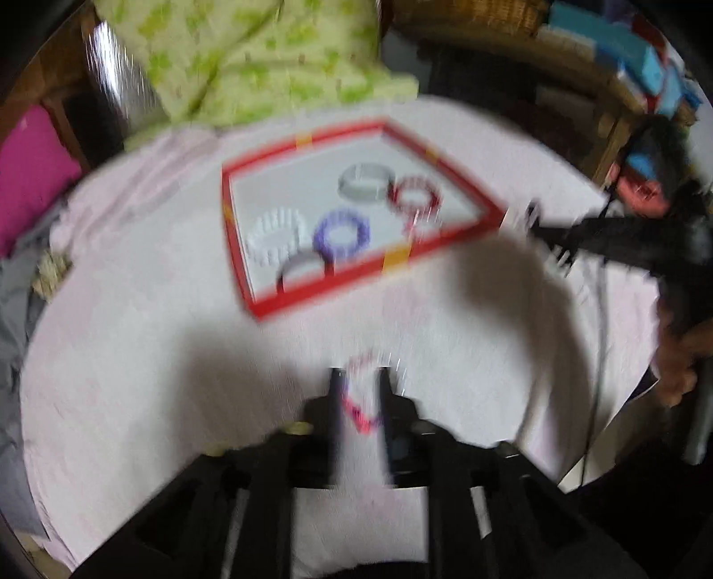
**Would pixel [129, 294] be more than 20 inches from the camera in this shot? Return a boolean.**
False

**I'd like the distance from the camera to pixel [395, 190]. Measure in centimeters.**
29 centimeters.

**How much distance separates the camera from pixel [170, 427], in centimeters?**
17 centimeters.

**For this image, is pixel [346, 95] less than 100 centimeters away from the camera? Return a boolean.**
True

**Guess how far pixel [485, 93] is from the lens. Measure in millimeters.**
699 millimeters.

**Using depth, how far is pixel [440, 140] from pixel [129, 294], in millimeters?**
516 millimeters.

